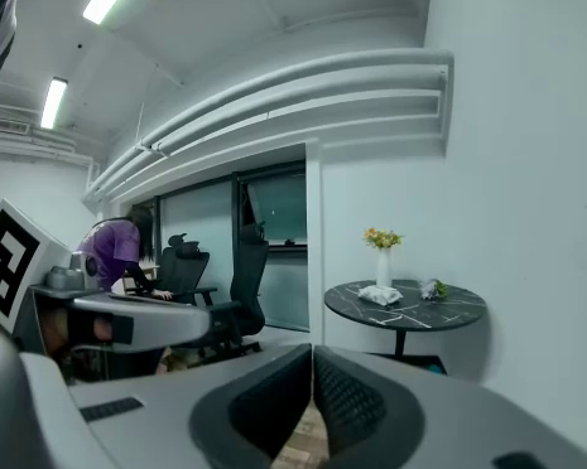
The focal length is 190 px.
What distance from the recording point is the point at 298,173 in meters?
1.882

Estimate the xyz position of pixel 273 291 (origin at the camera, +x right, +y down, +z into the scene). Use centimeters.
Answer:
(-22.7, 61.8, 200.5)

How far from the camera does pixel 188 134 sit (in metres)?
1.614

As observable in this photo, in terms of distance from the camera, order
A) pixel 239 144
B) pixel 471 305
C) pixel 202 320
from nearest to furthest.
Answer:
1. pixel 202 320
2. pixel 471 305
3. pixel 239 144

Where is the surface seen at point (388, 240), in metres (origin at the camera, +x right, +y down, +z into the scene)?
(0.535, 0.025, 0.998)

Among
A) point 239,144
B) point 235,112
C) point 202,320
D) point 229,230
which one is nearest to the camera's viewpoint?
point 202,320

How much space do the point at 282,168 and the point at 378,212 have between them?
1.051 metres

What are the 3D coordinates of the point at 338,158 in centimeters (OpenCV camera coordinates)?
(34.5, -60.6, 143.1)

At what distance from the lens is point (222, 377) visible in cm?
6.5

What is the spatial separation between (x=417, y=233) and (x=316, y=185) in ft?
2.716

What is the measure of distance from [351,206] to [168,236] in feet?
8.994

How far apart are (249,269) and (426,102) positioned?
1875 mm

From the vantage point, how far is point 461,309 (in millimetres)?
551

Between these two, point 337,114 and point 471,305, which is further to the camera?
point 337,114

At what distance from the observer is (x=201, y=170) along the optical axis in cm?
200.6

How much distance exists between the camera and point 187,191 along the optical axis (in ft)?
8.227

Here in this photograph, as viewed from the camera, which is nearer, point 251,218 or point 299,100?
point 299,100

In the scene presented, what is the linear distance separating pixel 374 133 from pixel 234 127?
1.206 metres

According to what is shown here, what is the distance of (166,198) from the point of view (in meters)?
2.786

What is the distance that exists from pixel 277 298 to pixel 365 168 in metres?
1.532

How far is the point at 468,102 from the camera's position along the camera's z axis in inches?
25.91

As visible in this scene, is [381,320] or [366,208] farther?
[366,208]

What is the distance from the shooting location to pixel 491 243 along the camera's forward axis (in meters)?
0.601
